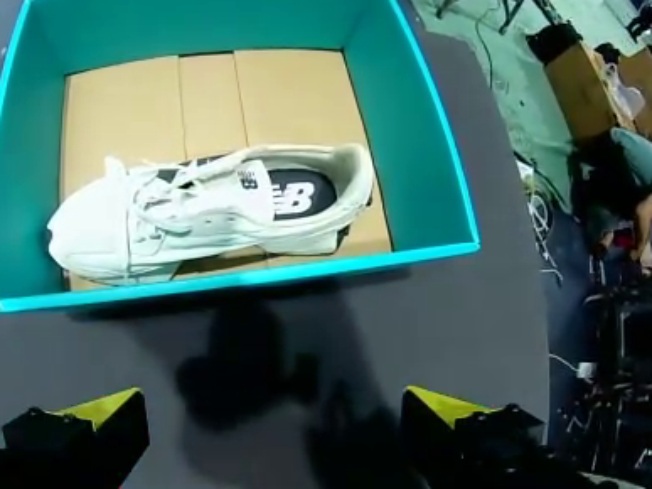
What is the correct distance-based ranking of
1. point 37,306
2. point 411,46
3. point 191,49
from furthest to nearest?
point 191,49 > point 411,46 > point 37,306

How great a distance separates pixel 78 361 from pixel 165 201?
0.639ft

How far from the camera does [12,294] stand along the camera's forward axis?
18.0 cm

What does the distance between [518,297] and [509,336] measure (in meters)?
0.06

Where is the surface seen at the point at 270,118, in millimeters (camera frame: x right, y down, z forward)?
(-59, -141, 380)

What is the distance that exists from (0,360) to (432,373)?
49.5cm

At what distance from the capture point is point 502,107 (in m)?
1.63

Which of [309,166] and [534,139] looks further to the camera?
[534,139]

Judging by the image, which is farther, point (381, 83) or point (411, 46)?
point (381, 83)

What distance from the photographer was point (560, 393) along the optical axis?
1471 mm

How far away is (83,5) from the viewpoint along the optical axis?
0.23 meters

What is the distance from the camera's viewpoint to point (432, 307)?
40.9 centimetres

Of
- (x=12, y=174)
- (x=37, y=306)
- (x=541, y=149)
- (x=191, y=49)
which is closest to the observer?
(x=37, y=306)

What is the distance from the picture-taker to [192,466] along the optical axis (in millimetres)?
294

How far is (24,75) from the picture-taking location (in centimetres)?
20.5

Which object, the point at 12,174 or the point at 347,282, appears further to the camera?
the point at 347,282

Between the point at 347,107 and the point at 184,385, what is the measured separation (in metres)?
0.36

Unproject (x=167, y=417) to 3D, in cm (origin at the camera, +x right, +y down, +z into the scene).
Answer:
(-15.2, 17.1, 29.7)

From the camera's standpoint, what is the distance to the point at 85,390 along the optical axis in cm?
27.4

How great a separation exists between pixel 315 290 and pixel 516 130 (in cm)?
174.5

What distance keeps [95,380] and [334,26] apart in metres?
0.48

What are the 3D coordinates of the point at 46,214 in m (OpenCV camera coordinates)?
(-0.257, -0.033, 0.257)

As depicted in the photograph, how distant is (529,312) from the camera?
18.33 inches
